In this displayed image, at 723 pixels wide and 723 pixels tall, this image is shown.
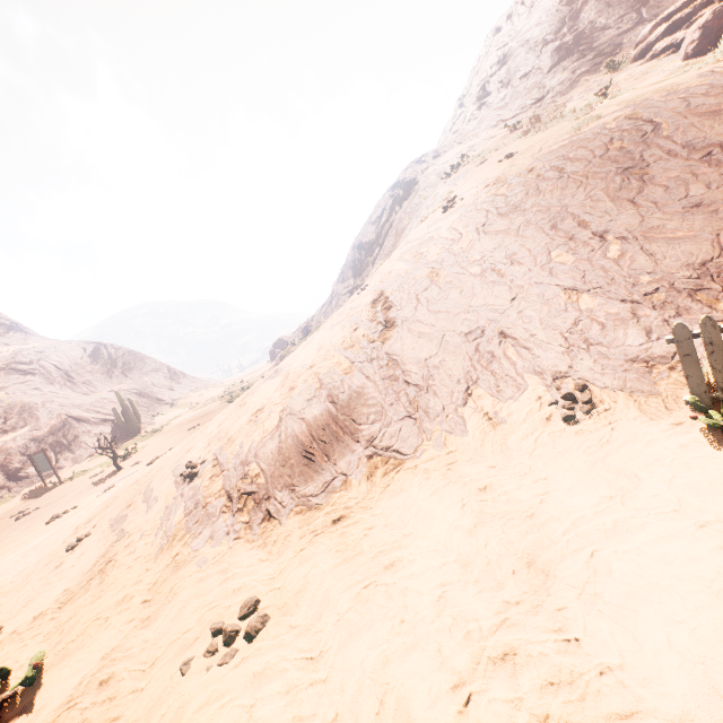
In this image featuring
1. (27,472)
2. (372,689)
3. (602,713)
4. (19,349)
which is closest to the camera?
(602,713)

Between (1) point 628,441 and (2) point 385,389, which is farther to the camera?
(2) point 385,389

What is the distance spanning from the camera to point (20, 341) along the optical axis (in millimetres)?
41656

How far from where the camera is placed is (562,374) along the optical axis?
16.9ft

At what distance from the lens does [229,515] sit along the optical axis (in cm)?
531

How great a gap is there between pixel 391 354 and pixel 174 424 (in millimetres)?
25735

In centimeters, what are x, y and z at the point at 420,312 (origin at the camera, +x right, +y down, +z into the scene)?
(125, -104, 762)

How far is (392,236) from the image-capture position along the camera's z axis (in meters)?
19.5

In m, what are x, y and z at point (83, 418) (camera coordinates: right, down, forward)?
(-22.34, 4.58, 29.00)

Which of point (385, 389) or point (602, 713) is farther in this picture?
point (385, 389)

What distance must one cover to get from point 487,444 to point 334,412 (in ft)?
8.68

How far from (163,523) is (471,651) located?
5.47 meters

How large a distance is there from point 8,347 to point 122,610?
164ft

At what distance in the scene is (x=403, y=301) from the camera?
8.21m

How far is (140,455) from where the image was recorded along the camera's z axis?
59.7 ft

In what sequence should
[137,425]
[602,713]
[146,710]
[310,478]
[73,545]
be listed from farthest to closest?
[137,425] → [73,545] → [310,478] → [146,710] → [602,713]

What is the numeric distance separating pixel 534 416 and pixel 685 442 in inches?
62.8

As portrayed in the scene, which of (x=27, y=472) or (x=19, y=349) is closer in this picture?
(x=27, y=472)

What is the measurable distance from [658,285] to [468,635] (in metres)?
5.49

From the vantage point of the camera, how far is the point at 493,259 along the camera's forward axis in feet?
25.1

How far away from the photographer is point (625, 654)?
2100 mm

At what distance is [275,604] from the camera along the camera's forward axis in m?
3.74

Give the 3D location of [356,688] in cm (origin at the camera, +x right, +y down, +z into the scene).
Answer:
(-4, 232, 256)
